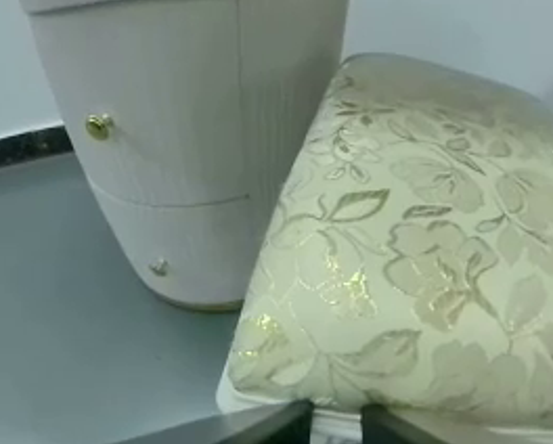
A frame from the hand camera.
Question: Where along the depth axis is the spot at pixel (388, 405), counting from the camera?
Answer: around 96 millimetres

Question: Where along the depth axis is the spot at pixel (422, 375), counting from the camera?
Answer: around 96 millimetres

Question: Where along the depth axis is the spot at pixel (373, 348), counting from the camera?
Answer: around 102 millimetres

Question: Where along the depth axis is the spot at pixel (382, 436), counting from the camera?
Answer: around 83 millimetres

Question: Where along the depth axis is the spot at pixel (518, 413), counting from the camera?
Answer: around 87 millimetres

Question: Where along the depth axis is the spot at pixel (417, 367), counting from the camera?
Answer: around 97 millimetres

